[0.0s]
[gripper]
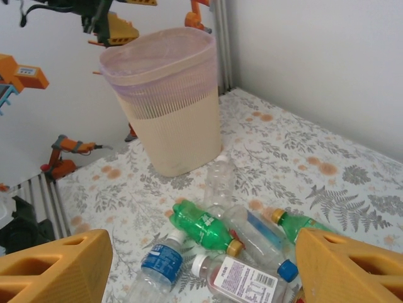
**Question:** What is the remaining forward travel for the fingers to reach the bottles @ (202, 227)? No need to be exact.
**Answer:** 11 inches

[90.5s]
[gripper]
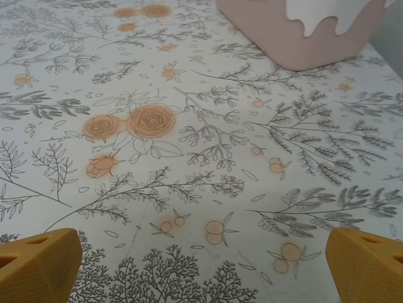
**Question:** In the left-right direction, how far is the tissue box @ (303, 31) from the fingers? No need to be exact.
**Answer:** right: 4 inches

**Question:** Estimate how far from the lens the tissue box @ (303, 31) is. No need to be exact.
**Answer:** 9 inches

